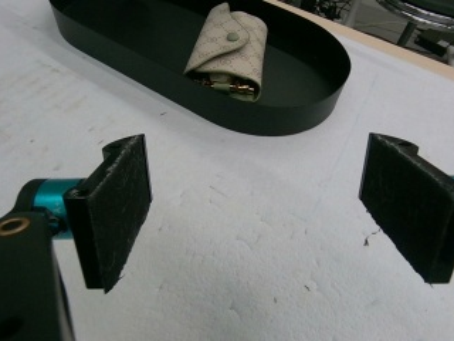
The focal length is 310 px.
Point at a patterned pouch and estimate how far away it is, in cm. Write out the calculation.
Pixel: (223, 67)
Opposite edges: (199, 37), (261, 63)
Size in the image = √((261 - 199)² + (63 - 37)²) = 67 px
True size ≈ 5.7 cm
Distance from the camera = focal length · true size / size in the image = 310 · 5.7 / 67 = 26.4 cm
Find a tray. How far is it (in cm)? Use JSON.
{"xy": [136, 33], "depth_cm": 30.5}
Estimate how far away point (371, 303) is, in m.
0.166
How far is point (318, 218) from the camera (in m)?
0.196
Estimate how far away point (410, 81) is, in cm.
31.5
